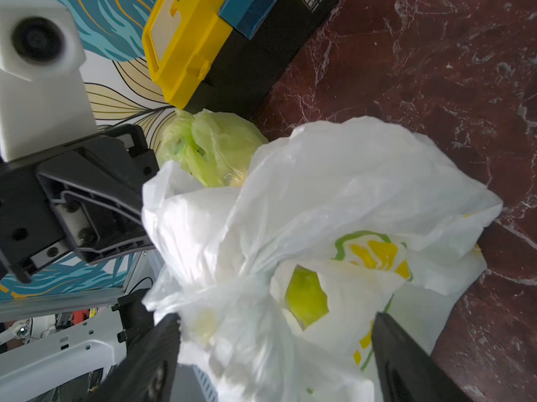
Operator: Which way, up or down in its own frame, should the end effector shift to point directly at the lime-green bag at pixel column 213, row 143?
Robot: down
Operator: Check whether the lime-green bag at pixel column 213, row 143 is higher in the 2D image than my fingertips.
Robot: yes
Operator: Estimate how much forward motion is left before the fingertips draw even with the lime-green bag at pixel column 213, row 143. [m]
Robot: 0.279m
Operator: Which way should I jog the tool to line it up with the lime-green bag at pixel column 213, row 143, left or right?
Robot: left
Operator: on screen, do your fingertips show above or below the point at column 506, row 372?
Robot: above
